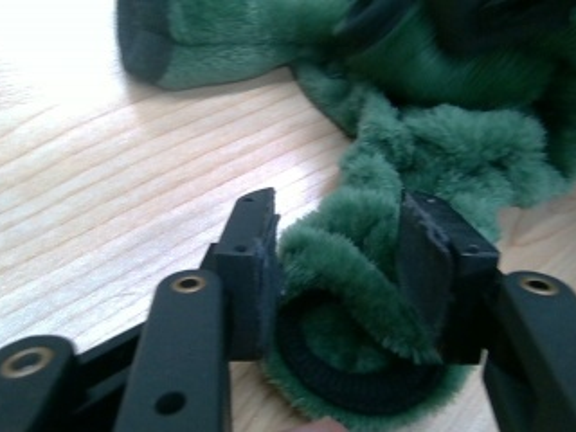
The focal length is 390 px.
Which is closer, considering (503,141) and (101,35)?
(503,141)

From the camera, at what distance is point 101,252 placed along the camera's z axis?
110 millimetres

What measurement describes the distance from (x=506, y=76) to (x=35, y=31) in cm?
16.5

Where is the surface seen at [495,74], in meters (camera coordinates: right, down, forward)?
(0.068, -0.046, 0.125)

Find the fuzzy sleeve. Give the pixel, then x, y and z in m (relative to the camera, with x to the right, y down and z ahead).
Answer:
[449,144], at (0.049, -0.022, 0.117)

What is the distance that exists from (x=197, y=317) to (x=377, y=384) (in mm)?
57

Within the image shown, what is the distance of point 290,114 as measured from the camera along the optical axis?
15.3 centimetres

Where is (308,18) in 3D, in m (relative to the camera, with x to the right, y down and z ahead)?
(0.008, -0.074, 0.145)

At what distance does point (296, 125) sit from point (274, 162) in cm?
2.1

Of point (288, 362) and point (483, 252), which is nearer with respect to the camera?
point (483, 252)

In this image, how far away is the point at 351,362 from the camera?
3.94 inches

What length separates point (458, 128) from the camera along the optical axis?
0.381ft

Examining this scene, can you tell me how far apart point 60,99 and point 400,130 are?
4.41 inches

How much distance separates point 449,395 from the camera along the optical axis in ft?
0.308

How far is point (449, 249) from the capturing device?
0.073m

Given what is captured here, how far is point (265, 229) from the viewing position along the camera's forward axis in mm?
81

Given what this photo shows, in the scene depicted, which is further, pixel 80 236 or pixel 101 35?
pixel 101 35

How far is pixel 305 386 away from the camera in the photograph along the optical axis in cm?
9.5
